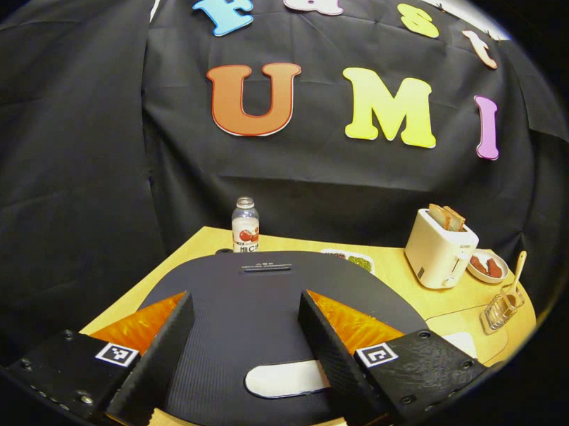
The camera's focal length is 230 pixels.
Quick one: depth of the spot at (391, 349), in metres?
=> Roughly 0.064 m.
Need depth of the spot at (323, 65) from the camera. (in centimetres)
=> Roughly 58.7 cm.
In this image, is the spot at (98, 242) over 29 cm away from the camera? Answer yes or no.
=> Yes.
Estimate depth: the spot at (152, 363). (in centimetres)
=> Roughly 5.6 cm.
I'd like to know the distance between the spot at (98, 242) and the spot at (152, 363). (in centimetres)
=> Roughly 83.5 cm.
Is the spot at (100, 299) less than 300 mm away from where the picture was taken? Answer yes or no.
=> No.
